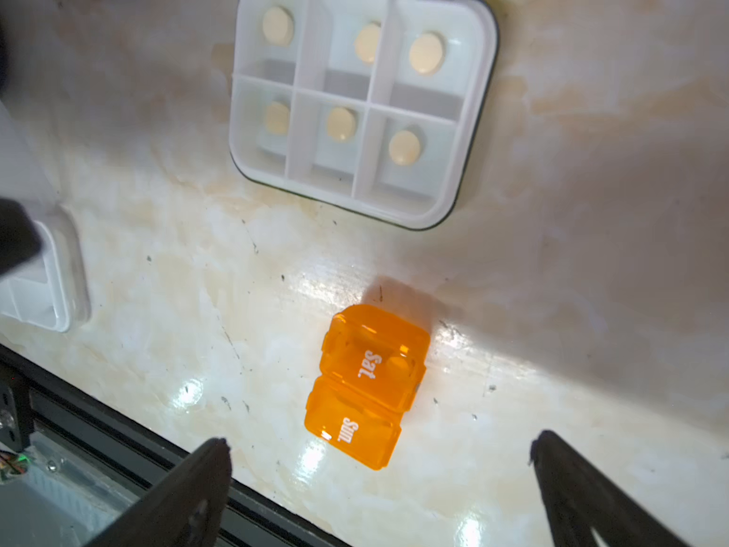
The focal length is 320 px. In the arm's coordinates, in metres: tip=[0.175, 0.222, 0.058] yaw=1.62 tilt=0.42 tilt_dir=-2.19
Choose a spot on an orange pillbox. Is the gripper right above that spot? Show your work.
Orange pillbox: at (365, 387)
Spot straight below the gripper: (412, 398)
Error right in the image ~ -0.019 m
Error up in the image ~ 0.002 m
Image right, in the arm's axes = (cos(yaw), sin(yaw)) = (cos(1.62), sin(1.62)) = (-0.049, 0.999)
Image up, in the arm's axes = (-sin(yaw), cos(yaw)) = (-0.999, -0.049)
Move = error right * image right + error up * image up = -0.019 * (-0.049, 0.999) + 0.002 * (-0.999, -0.049) = (-0.001, -0.019) m
Target = tip + move = (0.175, 0.222) + (-0.001, -0.019) = (0.174, 0.203) m
Distance to move = sqrt((-0.001)**2 + (-0.019)**2) = 0.019 m
Lined up (within 0.02 m)? 0.019 < 0.02, so yes
